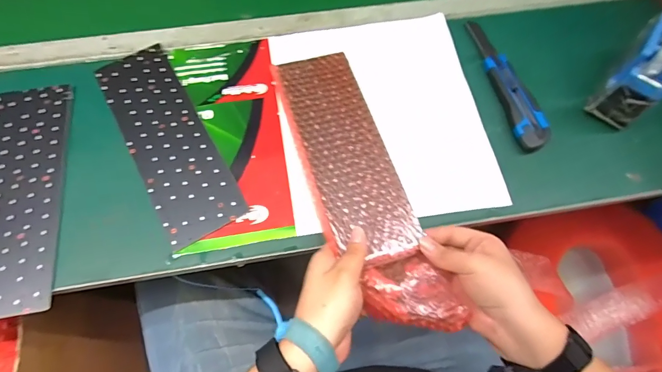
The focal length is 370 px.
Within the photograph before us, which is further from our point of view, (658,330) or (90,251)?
(658,330)

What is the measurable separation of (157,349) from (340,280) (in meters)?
0.348

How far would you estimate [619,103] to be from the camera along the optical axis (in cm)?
43.5

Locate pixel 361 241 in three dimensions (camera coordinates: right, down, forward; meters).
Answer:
(0.031, 0.056, 0.365)

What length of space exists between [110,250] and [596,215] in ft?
3.961

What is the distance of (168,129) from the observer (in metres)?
0.456

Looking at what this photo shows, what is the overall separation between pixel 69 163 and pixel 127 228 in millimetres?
117

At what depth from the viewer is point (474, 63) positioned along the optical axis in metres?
0.499

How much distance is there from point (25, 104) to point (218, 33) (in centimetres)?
26.1

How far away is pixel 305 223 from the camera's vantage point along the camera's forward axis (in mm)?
415

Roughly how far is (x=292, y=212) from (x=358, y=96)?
0.167m

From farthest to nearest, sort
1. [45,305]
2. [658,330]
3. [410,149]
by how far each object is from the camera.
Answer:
[658,330]
[410,149]
[45,305]

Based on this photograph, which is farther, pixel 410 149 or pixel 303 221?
pixel 410 149

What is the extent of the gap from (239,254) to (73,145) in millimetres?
252

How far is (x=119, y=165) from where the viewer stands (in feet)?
1.427

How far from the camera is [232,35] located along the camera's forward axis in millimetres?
524

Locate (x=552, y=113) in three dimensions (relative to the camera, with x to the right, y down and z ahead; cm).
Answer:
(34.2, -11.2, 56.6)

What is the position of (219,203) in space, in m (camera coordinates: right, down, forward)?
(-0.128, 0.020, 0.419)

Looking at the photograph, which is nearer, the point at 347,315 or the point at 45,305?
the point at 347,315

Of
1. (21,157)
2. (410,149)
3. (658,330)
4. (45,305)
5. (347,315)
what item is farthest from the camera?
(658,330)

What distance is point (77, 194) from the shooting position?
1.385 ft

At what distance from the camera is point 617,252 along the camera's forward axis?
1.088 m

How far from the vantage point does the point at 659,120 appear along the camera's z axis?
67.1cm
